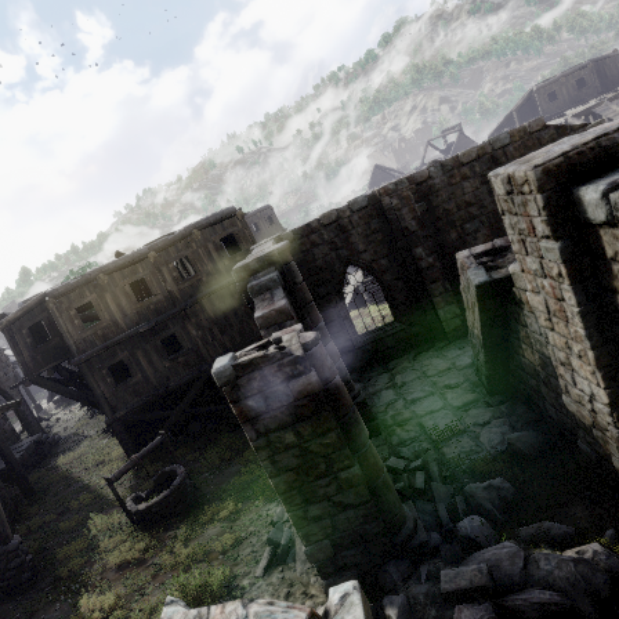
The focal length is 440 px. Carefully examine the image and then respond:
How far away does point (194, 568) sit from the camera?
9725 mm

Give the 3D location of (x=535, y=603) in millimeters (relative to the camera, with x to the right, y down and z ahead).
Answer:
(2663, 3492, 5511)

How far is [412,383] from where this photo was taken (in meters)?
14.8

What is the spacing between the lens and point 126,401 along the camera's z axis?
18.2 meters

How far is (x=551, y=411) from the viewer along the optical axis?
389 inches

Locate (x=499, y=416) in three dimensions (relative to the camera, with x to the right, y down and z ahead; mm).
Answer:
(4679, 2664, 11422)

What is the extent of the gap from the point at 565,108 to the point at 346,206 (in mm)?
40172

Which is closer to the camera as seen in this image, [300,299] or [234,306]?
[300,299]

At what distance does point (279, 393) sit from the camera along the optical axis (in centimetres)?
645

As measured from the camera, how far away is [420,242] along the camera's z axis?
15.8 m

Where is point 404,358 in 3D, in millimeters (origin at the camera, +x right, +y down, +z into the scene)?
(3455, 1822, 16734)

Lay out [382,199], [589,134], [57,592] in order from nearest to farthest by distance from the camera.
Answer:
[589,134]
[57,592]
[382,199]

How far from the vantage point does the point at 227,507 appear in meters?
12.2

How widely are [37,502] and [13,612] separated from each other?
8.24 meters

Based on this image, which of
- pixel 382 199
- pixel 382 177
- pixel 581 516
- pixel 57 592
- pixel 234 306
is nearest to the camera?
pixel 581 516

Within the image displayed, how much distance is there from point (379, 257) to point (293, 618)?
49.7ft

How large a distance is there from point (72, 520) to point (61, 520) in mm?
608

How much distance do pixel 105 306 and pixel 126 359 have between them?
2.43 m

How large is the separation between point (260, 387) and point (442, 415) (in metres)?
7.62

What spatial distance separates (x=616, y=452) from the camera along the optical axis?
23.4 feet

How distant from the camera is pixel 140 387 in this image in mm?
18432

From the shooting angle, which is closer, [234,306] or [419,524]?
[419,524]
